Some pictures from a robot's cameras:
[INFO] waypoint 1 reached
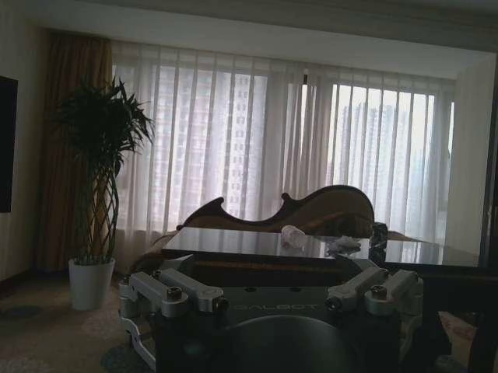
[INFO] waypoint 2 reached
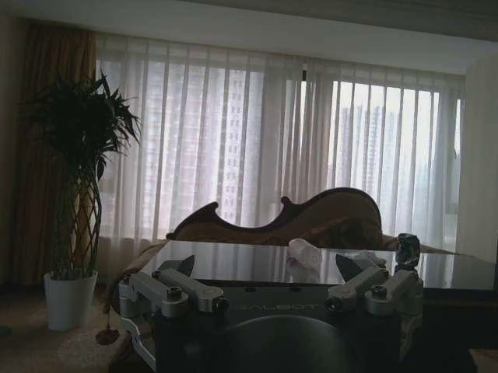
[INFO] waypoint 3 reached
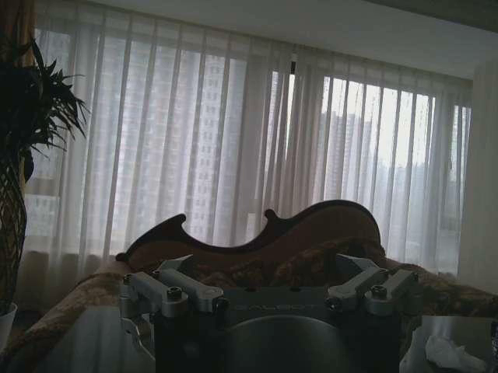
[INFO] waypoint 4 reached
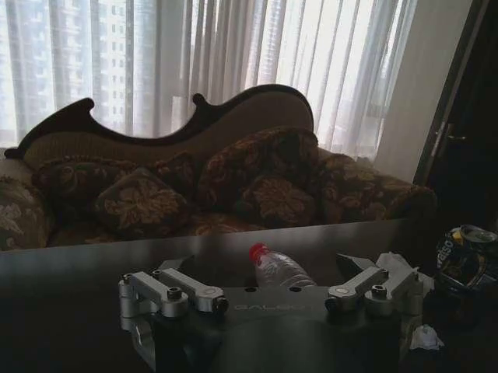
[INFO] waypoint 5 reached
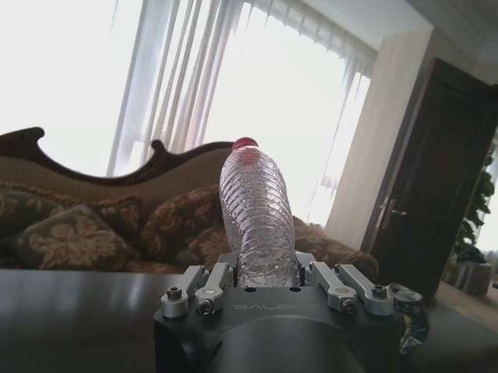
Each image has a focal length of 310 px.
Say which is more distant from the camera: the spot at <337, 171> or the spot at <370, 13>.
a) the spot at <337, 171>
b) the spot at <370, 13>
a) the spot at <337, 171>
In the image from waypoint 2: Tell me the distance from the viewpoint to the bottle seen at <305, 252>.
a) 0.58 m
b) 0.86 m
b) 0.86 m
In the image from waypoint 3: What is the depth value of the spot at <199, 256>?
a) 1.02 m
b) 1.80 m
b) 1.80 m
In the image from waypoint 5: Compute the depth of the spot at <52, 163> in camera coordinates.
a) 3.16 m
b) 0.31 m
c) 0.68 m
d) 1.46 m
d) 1.46 m
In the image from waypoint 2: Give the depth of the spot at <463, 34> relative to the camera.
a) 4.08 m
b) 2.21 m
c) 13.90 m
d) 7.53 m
b) 2.21 m
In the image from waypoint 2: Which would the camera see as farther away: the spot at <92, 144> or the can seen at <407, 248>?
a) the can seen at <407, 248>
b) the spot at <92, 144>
b) the spot at <92, 144>
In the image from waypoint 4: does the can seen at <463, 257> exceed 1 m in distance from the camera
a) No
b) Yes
a) No
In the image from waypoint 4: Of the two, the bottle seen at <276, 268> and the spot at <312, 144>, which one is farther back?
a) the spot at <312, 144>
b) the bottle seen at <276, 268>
a) the spot at <312, 144>
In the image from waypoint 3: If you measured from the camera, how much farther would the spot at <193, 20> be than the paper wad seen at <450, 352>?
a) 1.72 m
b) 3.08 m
a) 1.72 m
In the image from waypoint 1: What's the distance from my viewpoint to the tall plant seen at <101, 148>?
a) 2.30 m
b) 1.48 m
a) 2.30 m
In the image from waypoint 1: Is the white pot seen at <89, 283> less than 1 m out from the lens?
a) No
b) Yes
a) No
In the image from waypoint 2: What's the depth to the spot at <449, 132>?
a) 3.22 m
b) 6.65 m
a) 3.22 m
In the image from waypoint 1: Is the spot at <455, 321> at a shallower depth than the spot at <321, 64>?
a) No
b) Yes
b) Yes
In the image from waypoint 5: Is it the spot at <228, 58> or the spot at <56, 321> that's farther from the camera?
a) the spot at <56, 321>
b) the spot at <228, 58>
b) the spot at <228, 58>
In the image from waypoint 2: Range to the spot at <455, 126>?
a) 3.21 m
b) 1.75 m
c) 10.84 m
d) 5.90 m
a) 3.21 m
